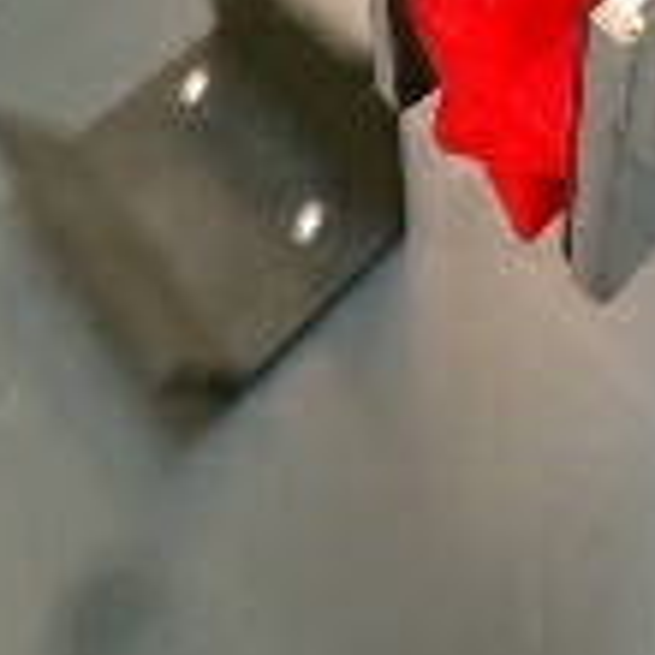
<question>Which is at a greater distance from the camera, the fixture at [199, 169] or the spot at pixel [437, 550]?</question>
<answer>fixture at [199, 169]</answer>
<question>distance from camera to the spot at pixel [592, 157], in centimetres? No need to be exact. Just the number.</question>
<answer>11</answer>
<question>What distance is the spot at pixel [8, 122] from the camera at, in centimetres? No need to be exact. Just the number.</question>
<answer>37</answer>
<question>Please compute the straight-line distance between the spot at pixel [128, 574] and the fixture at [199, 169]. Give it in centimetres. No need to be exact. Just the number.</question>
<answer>13</answer>
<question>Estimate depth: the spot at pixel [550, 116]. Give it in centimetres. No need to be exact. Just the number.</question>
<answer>12</answer>
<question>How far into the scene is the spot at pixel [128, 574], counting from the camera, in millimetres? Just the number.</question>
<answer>318</answer>
